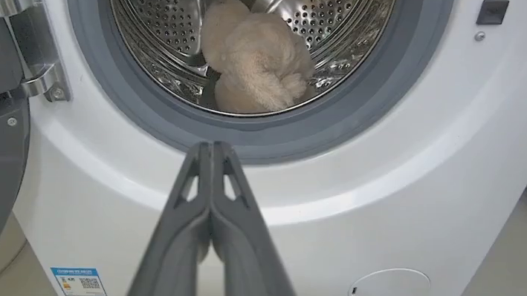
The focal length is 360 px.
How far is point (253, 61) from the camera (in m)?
0.455
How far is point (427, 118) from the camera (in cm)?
37.2
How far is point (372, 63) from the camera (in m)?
0.383
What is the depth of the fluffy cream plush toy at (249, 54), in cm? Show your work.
Real size ≈ 13.9 cm
Edge pixels: (209, 66), (303, 40)
Apparent size = √((303 - 209)² + (66 - 40)²) = 98 px
Distance = focal length · real size / apparent size = 360 · 13.9 / 98 = 51.1 cm
